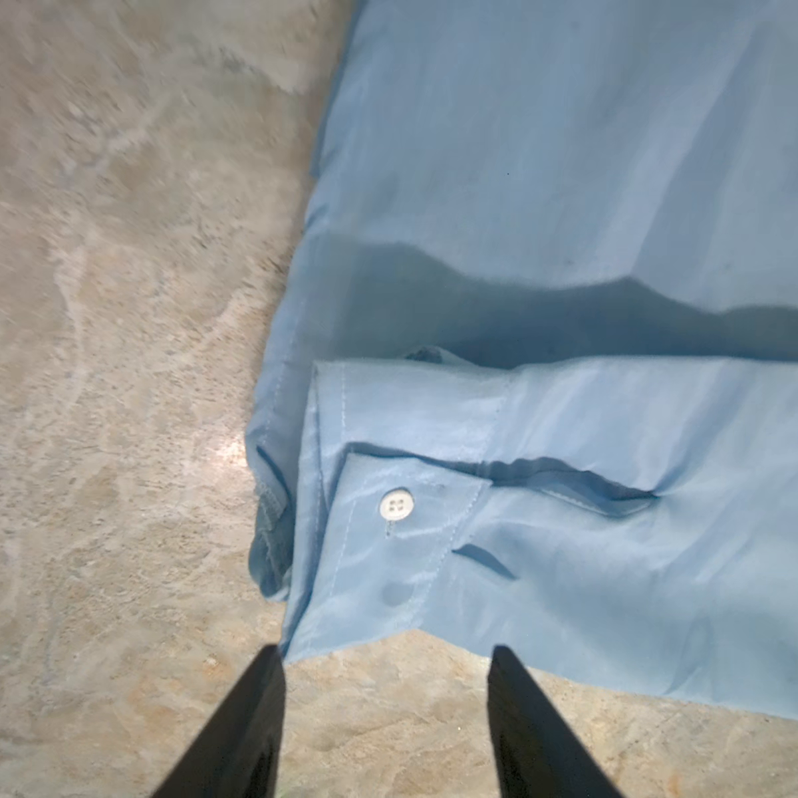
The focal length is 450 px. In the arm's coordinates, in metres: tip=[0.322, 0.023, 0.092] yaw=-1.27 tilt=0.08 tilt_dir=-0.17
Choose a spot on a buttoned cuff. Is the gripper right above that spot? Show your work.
Buttoned cuff: at (394, 504)
Going straight down, the gripper lands at: (373, 514)
Error right in the picture ≈ 0.007 m
Error up in the picture ≈ 0.002 m
Picture right, in the arm's axes = (cos(yaw), sin(yaw)) = (cos(-1.27), sin(-1.27)) = (0.296, -0.955)
Picture up, in the arm's axes = (-sin(yaw), cos(yaw)) = (0.955, 0.296)
Move = error right * picture right + error up * picture up = 0.007 * (0.296, -0.955) + 0.002 * (0.955, 0.296) = (0.004, -0.006) m
New position = tip + move = (0.322, 0.023) + (0.004, -0.006) = (0.326, 0.017) m
Length of the move = sqrt(0.004^2 + (-0.006)^2) = 0.007 m
Lined up (within 0.02 m)? 0.007 < 0.02, so yes
